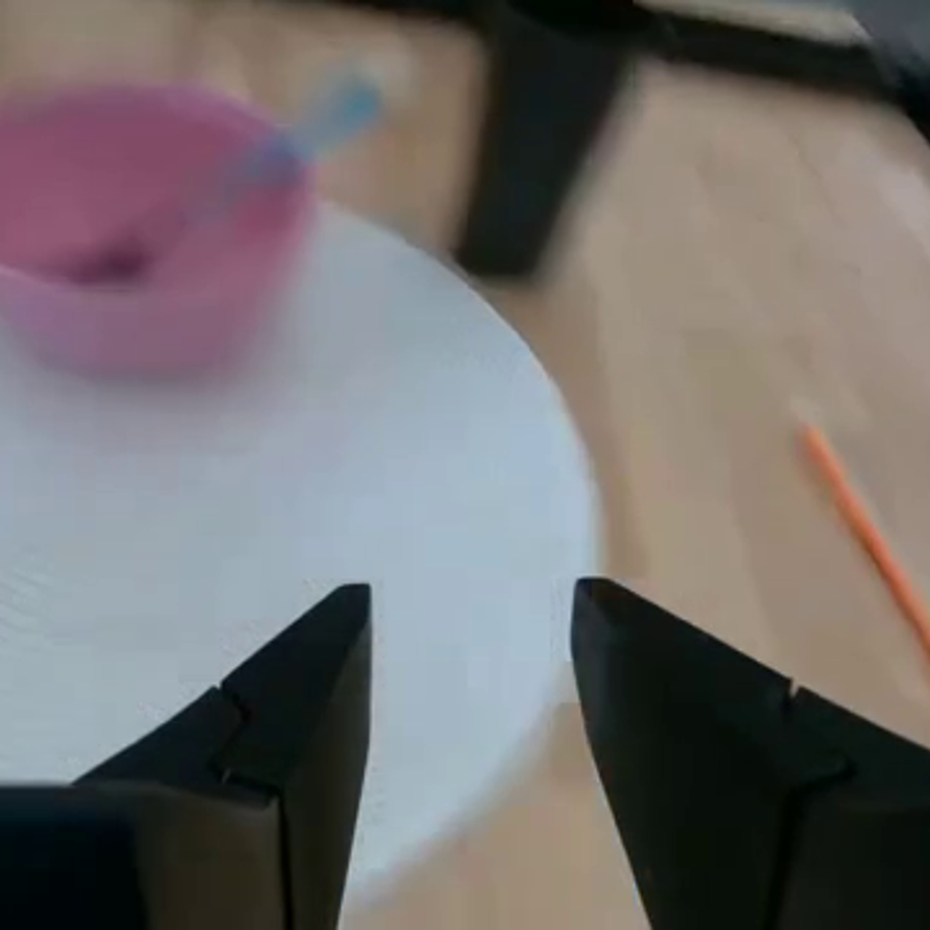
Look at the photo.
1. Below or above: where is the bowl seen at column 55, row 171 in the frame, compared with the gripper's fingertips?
above
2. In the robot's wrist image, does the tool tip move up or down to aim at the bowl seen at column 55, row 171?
up
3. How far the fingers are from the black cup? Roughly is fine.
around 306 mm
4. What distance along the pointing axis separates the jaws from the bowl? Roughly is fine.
around 287 mm
